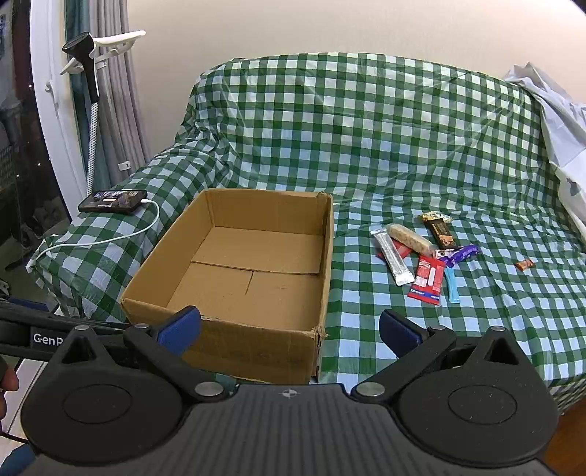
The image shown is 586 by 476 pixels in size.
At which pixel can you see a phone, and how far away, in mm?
(112, 201), 460 mm

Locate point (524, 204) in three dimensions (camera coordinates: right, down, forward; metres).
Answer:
(0.779, -0.136, 0.658)

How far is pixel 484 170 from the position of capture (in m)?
0.68

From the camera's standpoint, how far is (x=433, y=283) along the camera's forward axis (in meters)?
0.48

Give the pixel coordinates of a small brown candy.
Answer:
(524, 264)

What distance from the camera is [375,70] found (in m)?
0.65

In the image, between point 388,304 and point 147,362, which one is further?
point 388,304

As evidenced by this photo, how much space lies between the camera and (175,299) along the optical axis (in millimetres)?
446

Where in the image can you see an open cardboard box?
(327, 256)

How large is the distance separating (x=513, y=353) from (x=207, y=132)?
0.87 m

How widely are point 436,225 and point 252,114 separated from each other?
0.60 metres

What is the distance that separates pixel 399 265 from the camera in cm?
52.2

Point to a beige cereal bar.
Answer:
(410, 238)

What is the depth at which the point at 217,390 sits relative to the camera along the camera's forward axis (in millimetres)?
56

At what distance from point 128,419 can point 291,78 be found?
843 millimetres

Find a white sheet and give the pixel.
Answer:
[563, 125]

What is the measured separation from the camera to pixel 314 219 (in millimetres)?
570

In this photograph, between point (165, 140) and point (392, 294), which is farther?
point (165, 140)

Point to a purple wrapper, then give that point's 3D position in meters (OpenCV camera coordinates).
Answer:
(459, 255), at (0.375, 0.021, 0.527)

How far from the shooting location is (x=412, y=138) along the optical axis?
0.70 m

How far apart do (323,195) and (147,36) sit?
1.02 metres

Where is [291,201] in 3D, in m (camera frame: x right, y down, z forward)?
(0.002, -0.090, 0.555)

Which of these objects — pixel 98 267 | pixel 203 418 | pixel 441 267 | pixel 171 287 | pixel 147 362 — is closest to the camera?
pixel 203 418
